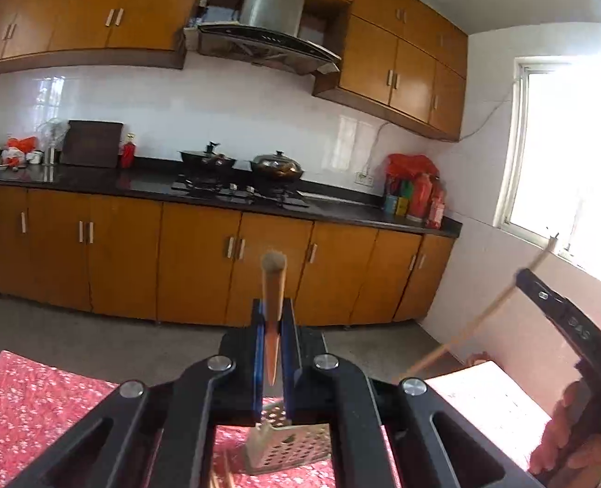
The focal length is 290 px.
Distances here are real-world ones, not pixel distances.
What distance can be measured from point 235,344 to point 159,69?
1944 mm

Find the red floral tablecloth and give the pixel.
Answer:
(36, 404)

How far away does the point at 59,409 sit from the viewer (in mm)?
259

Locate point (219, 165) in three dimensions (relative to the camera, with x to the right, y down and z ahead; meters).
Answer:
(-0.411, -0.404, 1.381)

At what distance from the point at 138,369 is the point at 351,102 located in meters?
2.019

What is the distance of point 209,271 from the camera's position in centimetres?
139.0

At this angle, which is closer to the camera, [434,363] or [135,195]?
[135,195]

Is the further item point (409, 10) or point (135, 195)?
point (409, 10)

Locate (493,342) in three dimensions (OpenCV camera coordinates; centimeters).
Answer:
(128.6, 64.4, 148.3)

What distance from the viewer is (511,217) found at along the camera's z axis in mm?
1594

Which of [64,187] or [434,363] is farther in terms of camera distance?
[434,363]

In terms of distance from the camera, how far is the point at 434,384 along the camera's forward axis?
574mm

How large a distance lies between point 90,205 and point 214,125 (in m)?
0.939

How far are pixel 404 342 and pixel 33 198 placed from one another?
2.447 meters

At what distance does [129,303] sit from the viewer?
1294 millimetres

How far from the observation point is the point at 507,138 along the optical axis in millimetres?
1474

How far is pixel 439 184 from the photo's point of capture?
1.958 metres

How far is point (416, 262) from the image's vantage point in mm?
1830
